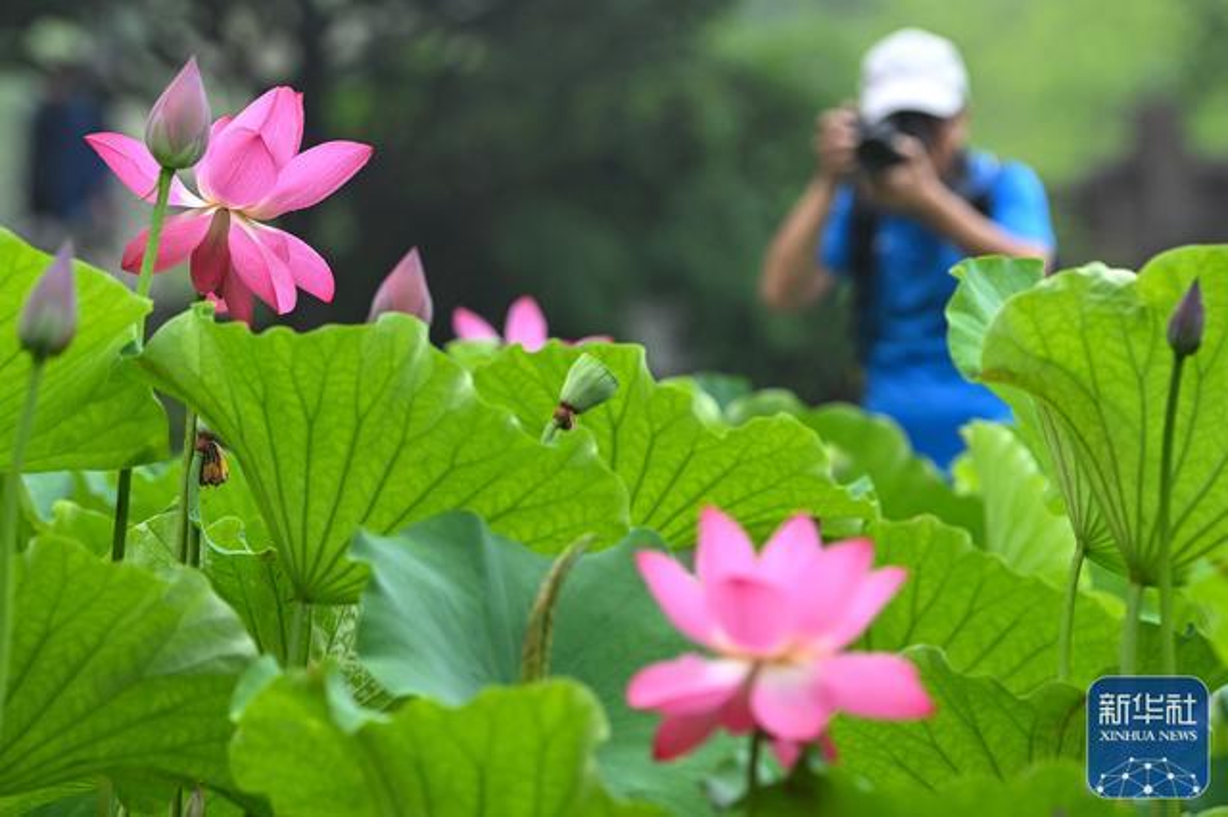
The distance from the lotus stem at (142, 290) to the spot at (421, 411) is 0.3m.
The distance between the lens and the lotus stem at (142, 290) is 3.1m.
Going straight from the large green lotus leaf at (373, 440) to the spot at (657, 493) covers 0.3m.
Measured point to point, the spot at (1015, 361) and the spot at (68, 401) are 0.8m apart.
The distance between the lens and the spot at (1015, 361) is 3.1m.
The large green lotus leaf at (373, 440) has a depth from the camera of 3.1m.
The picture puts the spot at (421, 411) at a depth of 3.1m.
